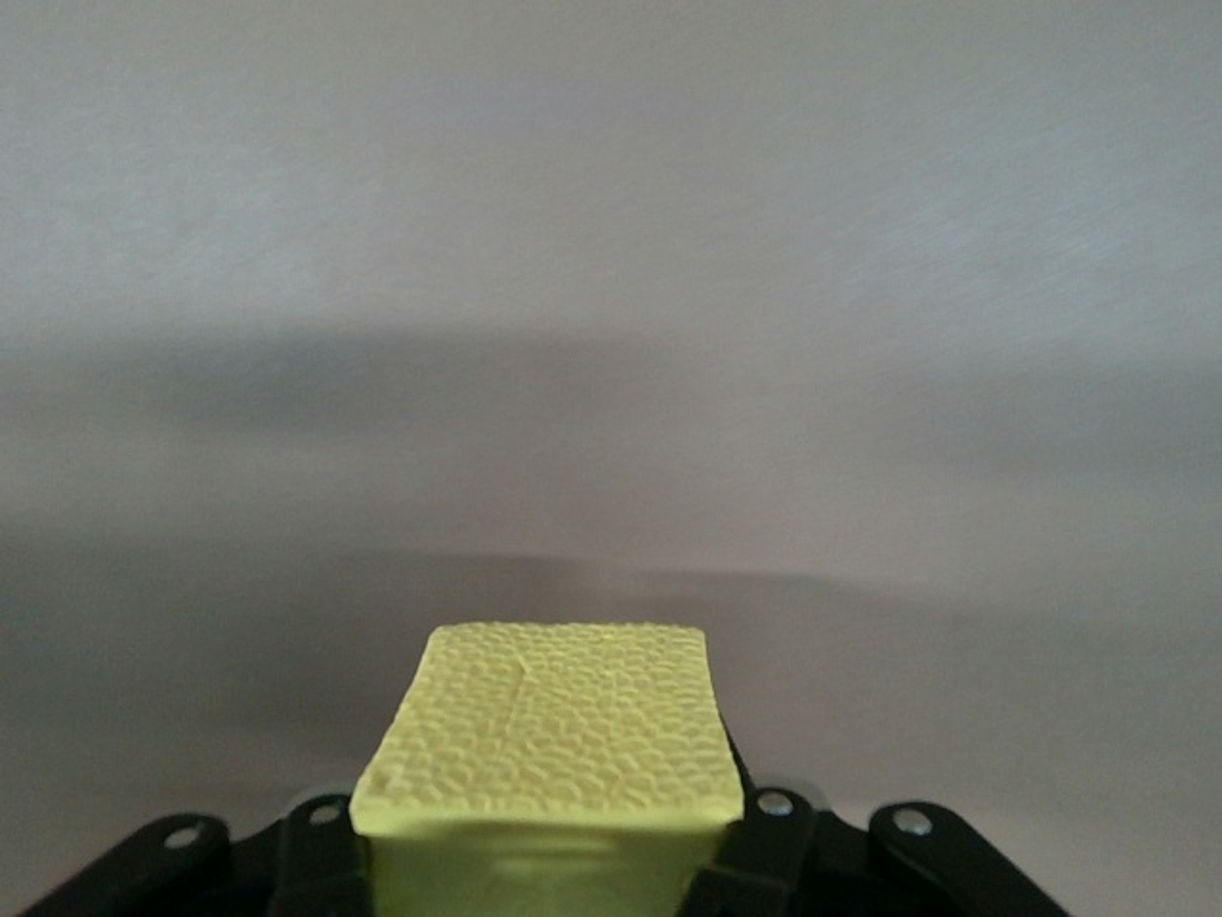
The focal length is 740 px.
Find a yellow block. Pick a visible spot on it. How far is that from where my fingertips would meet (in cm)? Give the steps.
Where the fingertips would meet: at (566, 730), depth ≈ 16.4 cm
Yellow block: at (554, 774), depth ≈ 10.9 cm
Ahead = object depth − fingertip depth = 10.9 − 16.4 = -5.5 cm
Right of the fingertips ≈ 0.2 cm
Down from the fingertips ≈ -1.4 cm
Straight-line distance = √(ahead² + right² + down²) = √((-5.5)² + 0.2² + (-1.4)²) = 5.7 cm
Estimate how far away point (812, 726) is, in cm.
23.1
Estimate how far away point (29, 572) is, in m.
0.244
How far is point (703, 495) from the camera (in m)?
0.219
